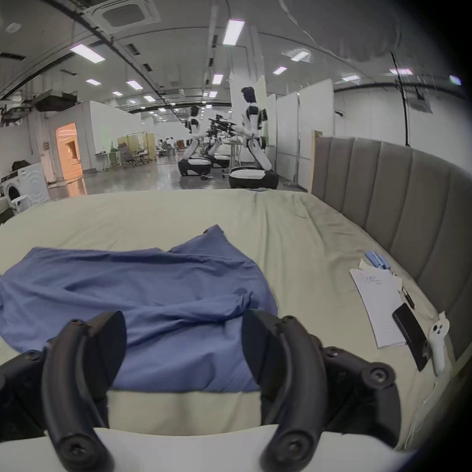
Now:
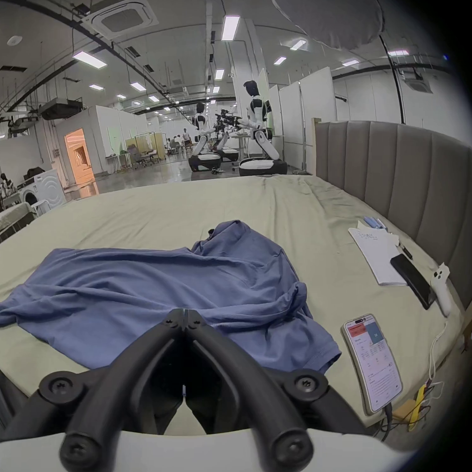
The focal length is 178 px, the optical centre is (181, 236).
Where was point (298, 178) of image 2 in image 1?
[292, 195]
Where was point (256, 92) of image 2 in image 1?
[253, 99]
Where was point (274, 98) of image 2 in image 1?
[271, 107]
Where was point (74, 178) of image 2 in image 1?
[62, 173]
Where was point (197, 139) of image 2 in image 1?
[189, 142]
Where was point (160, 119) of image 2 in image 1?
[155, 120]
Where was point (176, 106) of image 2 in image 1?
[171, 108]
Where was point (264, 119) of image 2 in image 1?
[259, 127]
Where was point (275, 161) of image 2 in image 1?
[267, 172]
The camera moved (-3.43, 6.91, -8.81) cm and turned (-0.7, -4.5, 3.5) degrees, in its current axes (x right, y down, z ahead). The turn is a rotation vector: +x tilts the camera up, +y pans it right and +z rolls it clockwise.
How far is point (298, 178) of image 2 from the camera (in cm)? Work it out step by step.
Same point in image 1: (292, 195)
Lens distortion: too large to triangulate
Depth by eye ≈ 85.3 cm
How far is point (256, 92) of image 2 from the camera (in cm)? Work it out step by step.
Same point in image 1: (253, 99)
Lens distortion: too large to triangulate
Depth by eye ≈ 180.8 cm
